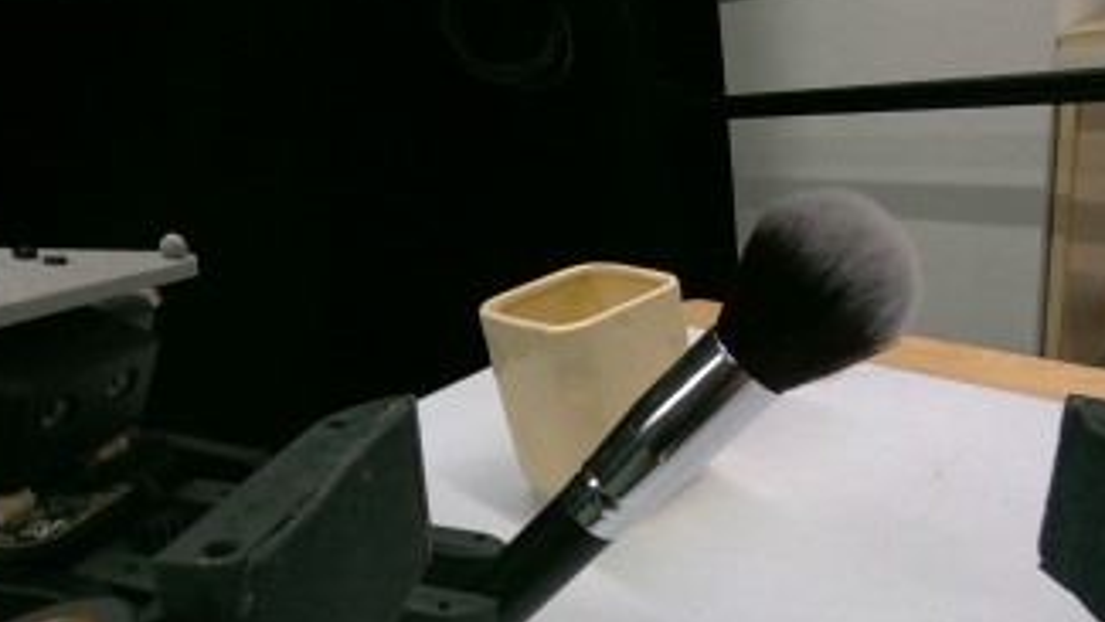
which is deeper the silver ferrule near [708, 399] or the cup near [586, 338]
=> Looks like the cup.
Is the breadth of the silver ferrule near [708, 399] smaller than 4cm?
=> Yes
